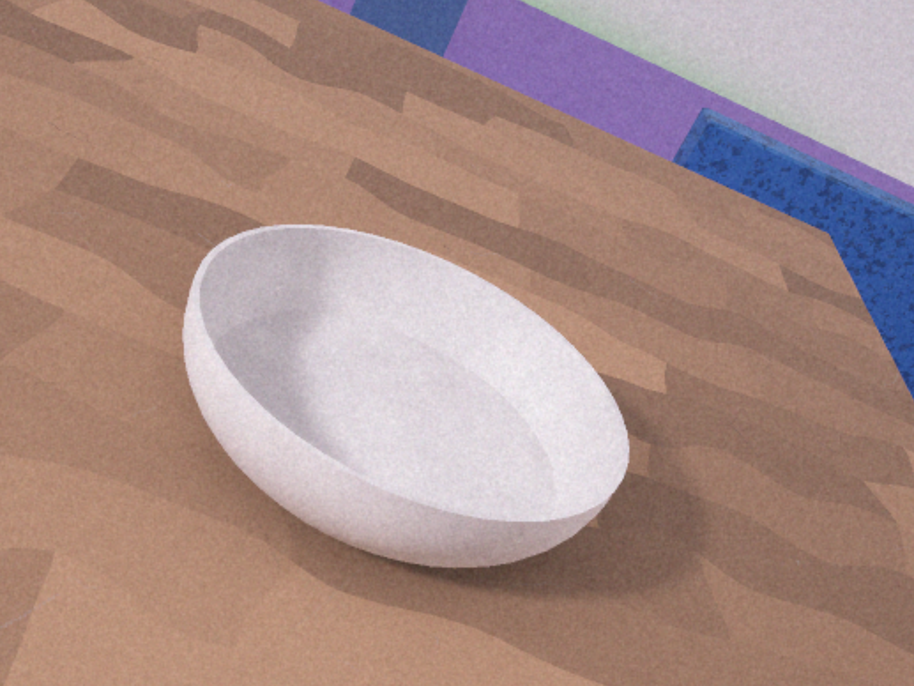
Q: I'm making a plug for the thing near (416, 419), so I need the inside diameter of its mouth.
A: 13.3 centimeters
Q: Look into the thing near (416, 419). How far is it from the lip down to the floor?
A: 2.7 centimeters
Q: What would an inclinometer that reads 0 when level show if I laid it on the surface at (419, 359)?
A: 0 degrees
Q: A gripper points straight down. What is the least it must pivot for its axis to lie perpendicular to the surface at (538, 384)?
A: 66 degrees
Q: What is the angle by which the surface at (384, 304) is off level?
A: 59 degrees
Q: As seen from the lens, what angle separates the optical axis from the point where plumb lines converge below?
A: 62 degrees
